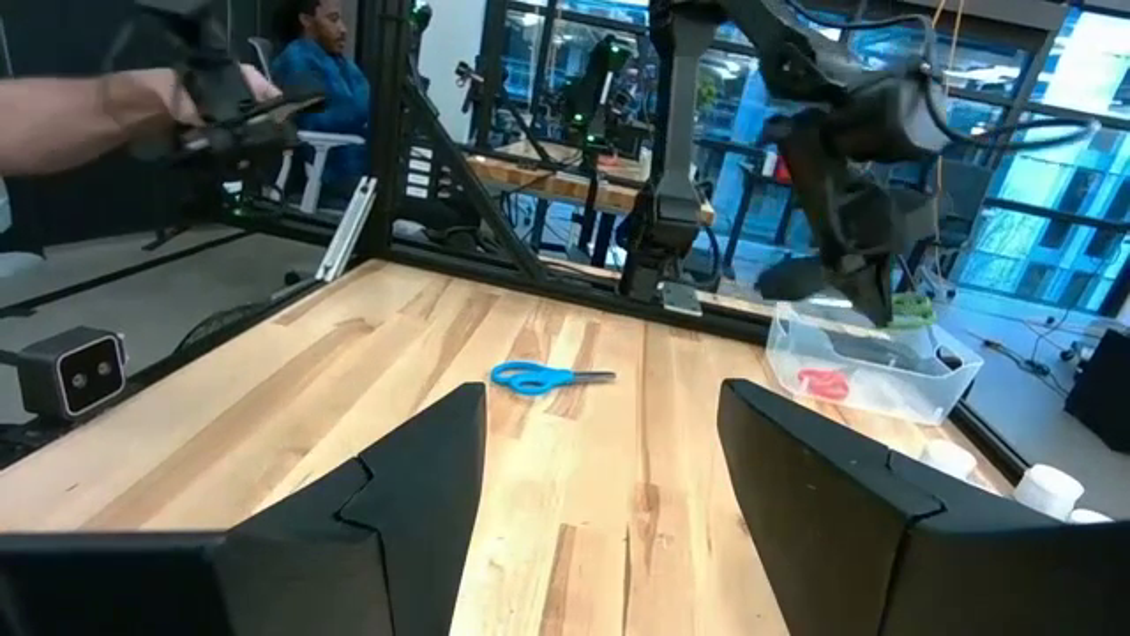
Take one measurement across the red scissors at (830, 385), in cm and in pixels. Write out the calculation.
Actual size: about 4.5 cm
Edges: (804, 385), (848, 385)
Apparent size = 848 - 804 = 44 px
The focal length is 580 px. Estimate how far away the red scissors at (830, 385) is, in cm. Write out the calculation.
Distance from the camera = focal length * actual size / apparent size = 580 * 4.5 / 44 = 59.3 cm
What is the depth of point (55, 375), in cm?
34.5
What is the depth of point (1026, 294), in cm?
392.0
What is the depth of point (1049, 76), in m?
3.572
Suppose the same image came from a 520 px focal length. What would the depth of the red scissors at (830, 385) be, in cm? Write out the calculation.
Distance from the camera = focal length * actual size / apparent size = 520 * 4.5 / 44 = 53.2 cm
